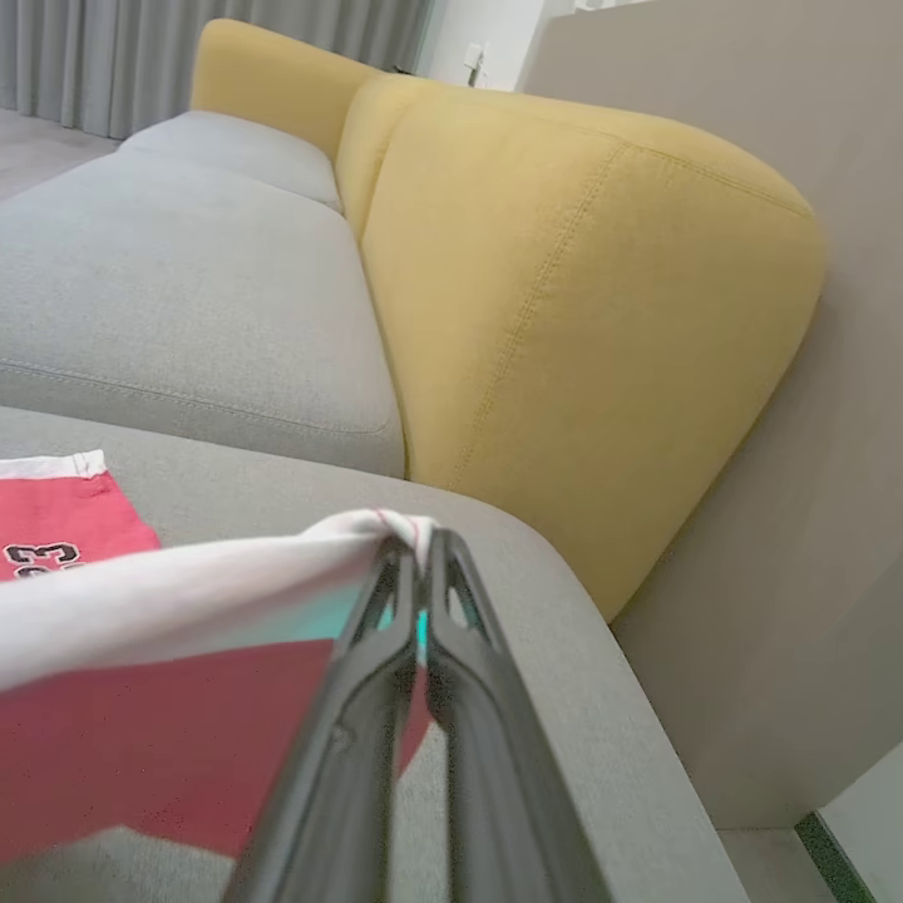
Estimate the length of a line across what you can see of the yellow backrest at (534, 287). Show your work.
True size ≈ 40.2 cm
Edge pixels: (408, 468), (653, 118)
Size in pixels = √((653 − 408)² + (468 − 118)²) = 427 px
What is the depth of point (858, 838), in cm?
73.5
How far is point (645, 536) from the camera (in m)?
0.71
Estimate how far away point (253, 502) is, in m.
0.41
